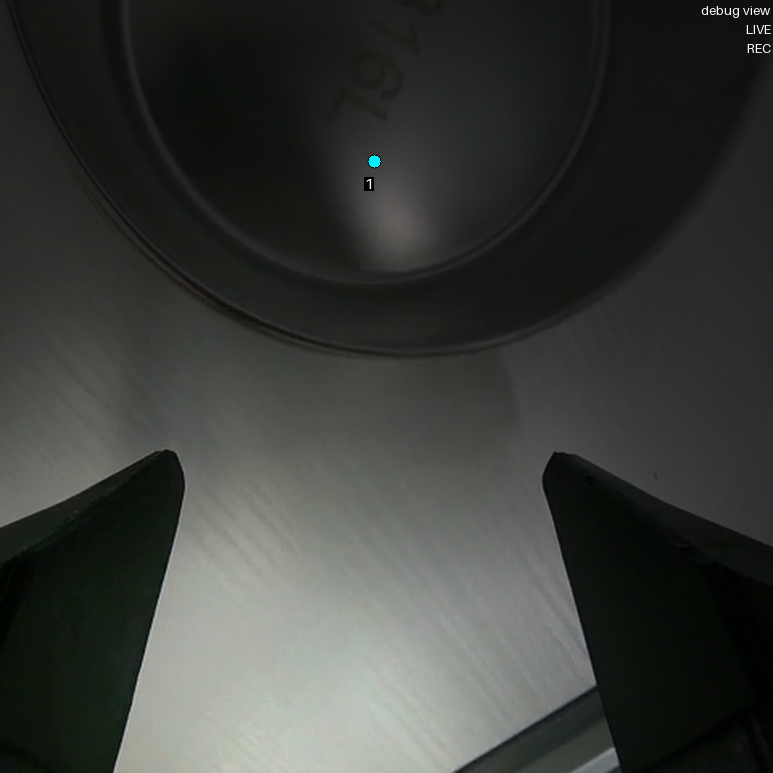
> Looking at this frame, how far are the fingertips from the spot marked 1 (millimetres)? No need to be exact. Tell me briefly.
The fingertips are 71 millimetres from the spot marked 1.
